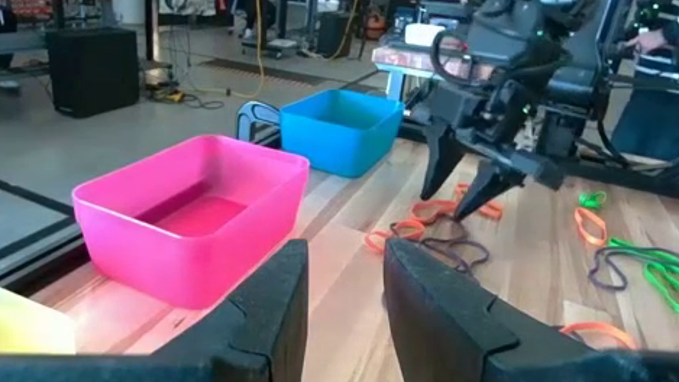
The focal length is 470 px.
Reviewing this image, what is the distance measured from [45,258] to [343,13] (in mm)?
4816

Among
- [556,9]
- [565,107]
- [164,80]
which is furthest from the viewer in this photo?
[164,80]

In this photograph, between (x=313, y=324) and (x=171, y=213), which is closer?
(x=313, y=324)

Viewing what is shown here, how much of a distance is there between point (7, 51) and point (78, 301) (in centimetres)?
346.0

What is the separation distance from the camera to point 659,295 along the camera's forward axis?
0.432 metres

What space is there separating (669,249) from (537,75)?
24.6cm

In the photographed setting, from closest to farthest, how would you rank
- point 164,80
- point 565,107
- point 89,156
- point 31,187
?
point 565,107
point 31,187
point 89,156
point 164,80

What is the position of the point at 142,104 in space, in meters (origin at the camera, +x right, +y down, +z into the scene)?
(-1.559, -0.681, 3.591)

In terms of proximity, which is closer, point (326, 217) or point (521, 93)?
point (521, 93)

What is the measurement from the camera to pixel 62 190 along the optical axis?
2211 mm

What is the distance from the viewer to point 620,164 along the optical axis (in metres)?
0.704

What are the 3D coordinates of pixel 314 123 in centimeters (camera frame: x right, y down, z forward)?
(-3.1, -8.3, 57.6)

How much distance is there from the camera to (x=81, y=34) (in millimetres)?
2975

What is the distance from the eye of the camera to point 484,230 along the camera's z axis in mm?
508

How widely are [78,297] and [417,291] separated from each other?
1.064ft

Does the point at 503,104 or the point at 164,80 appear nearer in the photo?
the point at 503,104

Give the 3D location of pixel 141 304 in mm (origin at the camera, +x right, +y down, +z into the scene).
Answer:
(-144, 83, 333)

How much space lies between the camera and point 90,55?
305.5 centimetres

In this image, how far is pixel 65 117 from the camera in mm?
3123

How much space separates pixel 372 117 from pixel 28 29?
3394mm

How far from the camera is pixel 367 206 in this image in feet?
1.737

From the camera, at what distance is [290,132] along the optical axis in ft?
1.957

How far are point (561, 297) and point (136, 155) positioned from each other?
2.706m
